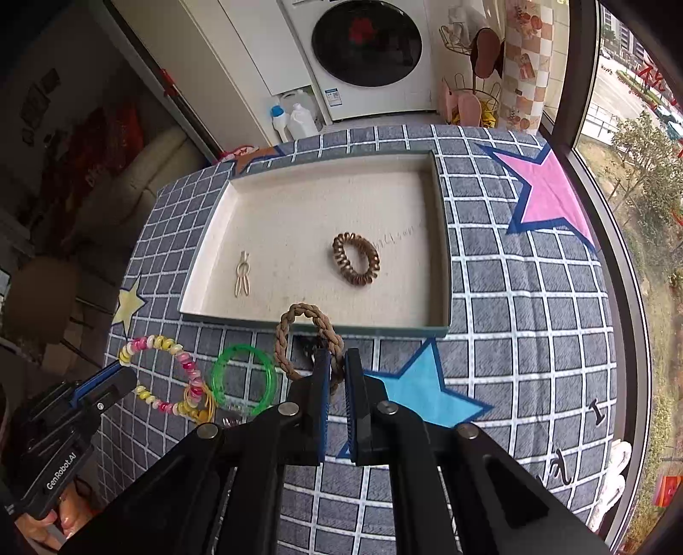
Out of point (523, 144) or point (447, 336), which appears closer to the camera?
point (447, 336)

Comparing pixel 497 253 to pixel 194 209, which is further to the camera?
pixel 194 209

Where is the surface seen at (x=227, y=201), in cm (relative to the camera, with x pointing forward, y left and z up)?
(34.6, 15.6, 13.1)

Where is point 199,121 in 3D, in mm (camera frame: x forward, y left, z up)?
(858, 591, 741)

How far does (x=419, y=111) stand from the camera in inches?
44.11

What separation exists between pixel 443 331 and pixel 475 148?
0.869 feet

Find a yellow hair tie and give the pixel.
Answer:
[209,404]

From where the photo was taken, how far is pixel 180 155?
1.016 m

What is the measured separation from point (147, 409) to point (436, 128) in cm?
57.9

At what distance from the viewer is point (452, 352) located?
0.681 feet

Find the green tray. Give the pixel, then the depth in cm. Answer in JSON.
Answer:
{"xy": [443, 255], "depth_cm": 22.8}

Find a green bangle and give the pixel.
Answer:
[243,380]

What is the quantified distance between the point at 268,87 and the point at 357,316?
141.3 cm

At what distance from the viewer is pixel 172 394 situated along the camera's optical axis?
10.63 inches

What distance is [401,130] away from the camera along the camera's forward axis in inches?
12.71

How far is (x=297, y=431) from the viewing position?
0.239ft

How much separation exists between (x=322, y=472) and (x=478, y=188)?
13.52 inches

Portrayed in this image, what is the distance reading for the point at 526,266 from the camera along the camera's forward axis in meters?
0.212

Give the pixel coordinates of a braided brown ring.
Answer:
[307,319]

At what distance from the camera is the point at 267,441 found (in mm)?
63

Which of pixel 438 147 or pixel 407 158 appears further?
pixel 438 147
